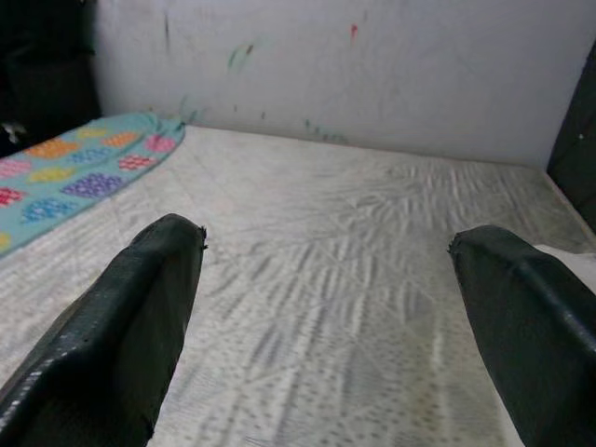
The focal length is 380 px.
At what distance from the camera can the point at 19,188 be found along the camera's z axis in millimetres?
1015

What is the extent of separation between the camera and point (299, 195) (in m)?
1.009

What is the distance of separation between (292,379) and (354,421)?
0.318 feet

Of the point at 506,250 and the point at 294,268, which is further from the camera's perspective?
the point at 294,268

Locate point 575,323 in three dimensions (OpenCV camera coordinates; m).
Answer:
(0.045, 0.017, 0.062)

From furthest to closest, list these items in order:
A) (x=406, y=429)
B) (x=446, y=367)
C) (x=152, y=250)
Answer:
(x=446, y=367) > (x=406, y=429) > (x=152, y=250)

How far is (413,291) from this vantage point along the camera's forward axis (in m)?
0.693

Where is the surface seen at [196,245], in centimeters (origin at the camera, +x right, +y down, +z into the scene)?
(-2.5, 0.6, 9.5)

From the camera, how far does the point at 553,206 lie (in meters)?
0.984

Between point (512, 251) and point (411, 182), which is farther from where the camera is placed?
point (411, 182)

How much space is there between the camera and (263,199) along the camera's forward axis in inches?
38.67

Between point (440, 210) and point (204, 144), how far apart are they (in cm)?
82.6

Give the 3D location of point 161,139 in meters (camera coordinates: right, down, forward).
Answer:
(-0.487, -0.295, 1.348)

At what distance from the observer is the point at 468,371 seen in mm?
554

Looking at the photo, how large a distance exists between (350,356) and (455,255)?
0.496 m

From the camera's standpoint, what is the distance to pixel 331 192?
1.030 metres

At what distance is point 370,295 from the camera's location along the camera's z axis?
26.76 inches

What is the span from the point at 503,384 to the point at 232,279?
0.646m

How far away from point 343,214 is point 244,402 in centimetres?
53.4

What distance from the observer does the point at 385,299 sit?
2.212ft

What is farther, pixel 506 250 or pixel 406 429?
pixel 406 429

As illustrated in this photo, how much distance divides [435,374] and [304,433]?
0.211 m

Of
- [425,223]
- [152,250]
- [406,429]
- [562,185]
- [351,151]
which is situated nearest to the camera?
[152,250]
